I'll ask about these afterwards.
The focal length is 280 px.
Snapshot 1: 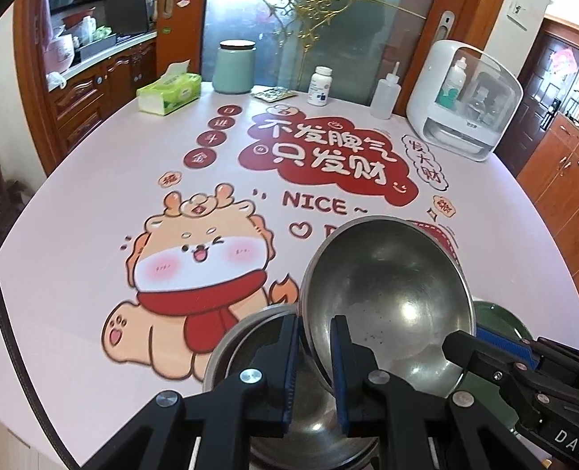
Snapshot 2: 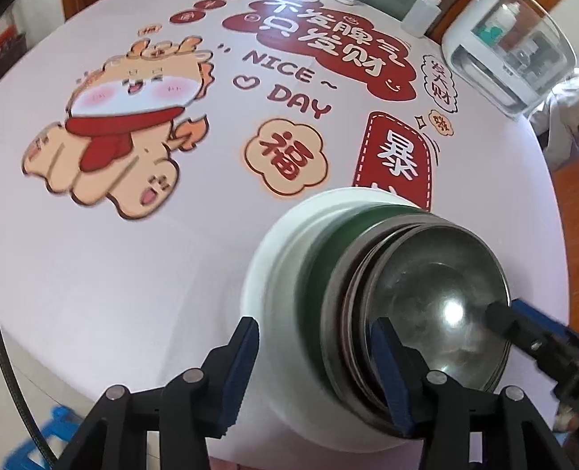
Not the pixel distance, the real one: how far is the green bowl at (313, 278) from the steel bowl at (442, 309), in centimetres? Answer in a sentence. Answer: The straight-line distance between the green bowl at (313, 278) and the steel bowl at (442, 309) is 8.6 cm.
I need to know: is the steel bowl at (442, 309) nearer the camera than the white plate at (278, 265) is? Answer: yes
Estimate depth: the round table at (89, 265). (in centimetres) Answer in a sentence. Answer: The depth of the round table at (89, 265) is 17.5 cm.
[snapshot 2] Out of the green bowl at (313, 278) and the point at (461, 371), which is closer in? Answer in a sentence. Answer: Looking at the green bowl at (313, 278) and the point at (461, 371), the camera sits closer to the point at (461, 371).
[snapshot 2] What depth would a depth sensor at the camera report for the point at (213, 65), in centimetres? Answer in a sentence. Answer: The distance from the camera to the point at (213, 65) is 27.7 cm.
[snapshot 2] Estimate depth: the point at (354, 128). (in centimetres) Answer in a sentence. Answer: The range from the camera to the point at (354, 128) is 28.8 cm.
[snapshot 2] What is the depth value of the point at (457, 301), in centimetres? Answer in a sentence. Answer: The range from the camera to the point at (457, 301) is 13.6 cm.
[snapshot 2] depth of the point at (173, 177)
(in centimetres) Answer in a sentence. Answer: The distance from the camera to the point at (173, 177) is 21.7 cm.
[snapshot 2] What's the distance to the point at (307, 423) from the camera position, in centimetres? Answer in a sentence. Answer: The range from the camera to the point at (307, 423) is 15.8 cm.
